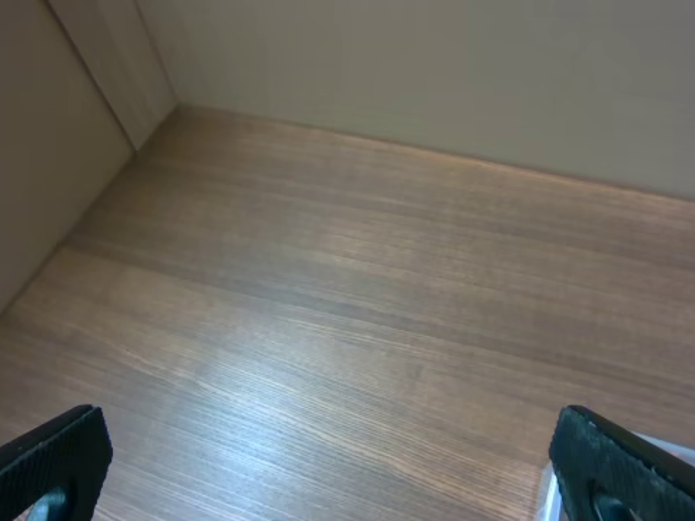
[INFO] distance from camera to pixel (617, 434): 7.8 cm
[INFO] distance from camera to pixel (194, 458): 41.7 cm
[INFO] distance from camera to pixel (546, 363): 43.5 cm
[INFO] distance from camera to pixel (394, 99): 55.6 cm
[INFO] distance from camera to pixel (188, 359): 47.1 cm
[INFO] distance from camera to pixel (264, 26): 53.9 cm
